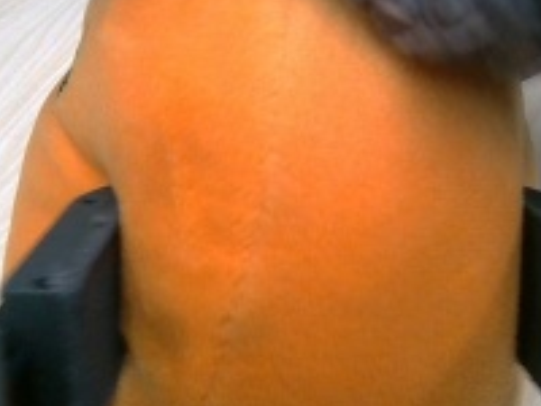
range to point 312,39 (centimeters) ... 7
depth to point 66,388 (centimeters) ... 7
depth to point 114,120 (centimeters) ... 8
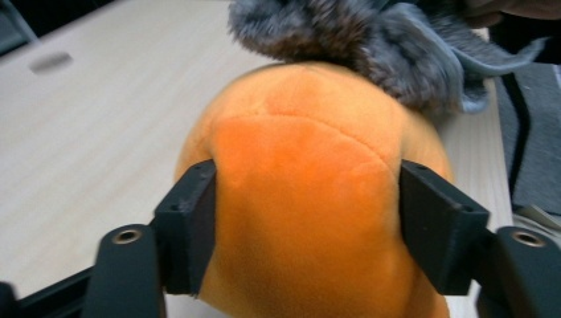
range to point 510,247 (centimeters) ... 6
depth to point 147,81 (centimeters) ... 32
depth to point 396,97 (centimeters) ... 12
